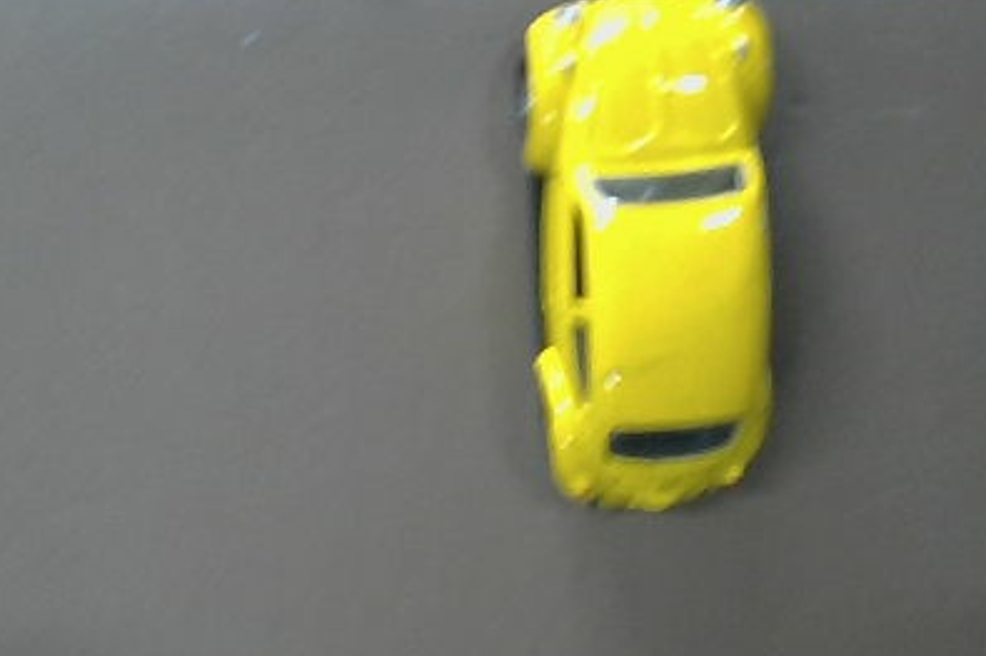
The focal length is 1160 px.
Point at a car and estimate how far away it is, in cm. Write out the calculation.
Location: (650, 81)
Edges: (540, 249), (767, 249)
Span in the image = 767 - 540 = 227 px
Physical span ≈ 4.6 cm
Depth = focal length × physical span / span in the image = 1160 × 4.6 / 227 = 23.5 cm
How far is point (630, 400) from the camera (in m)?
0.23
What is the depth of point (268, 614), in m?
0.28
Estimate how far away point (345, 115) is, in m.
0.25
